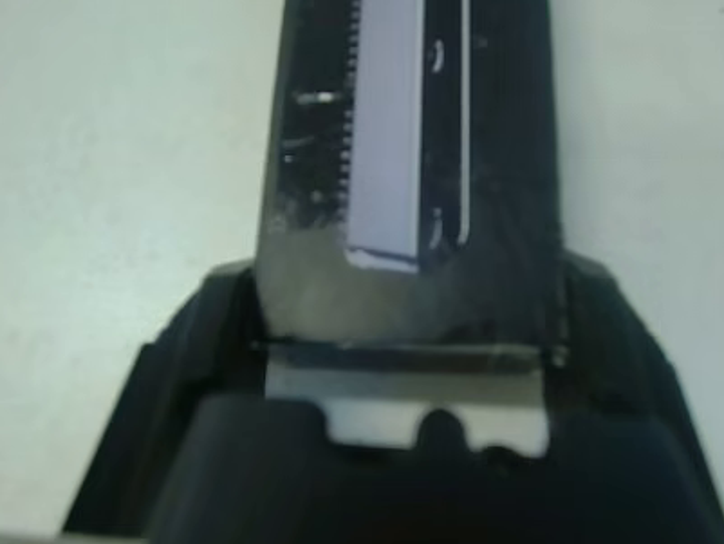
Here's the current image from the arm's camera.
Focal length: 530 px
- Could you tell me how far apart the surface at [685, 145] and the surface at [399, 203] really are? Round it. Answer in a sentence.
- The real-world distance between the surface at [685, 145] and the surface at [399, 203] is approximately 3 inches.
- distance camera the surface at [208, 53]
Round it. Answer in a sentence.
- The photo places the surface at [208, 53] at a depth of 6 inches.
- the depth at the point near [410, 147]? Round it. Answer in a sentence.
- The photo places the point near [410, 147] at a depth of 4 inches.
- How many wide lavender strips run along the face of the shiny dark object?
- There is one wide lavender strip.
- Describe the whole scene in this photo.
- A blurry close-up shows a black gripper at the bottom with a long, shiny, dark object extending up from it. The object has pale lavender detailing on its face, and the background is a plain off-white surface.
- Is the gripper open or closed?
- It is open, with its black fingers apart on either side of the dark object.
- Which has the larger distance to the camera, the surface at [685, 145] or the surface at [399, 203]? Answer in a sentence.
- Between the surface at [685, 145] and the surface at [399, 203], the more distant from the lens is the surface at [685, 145].
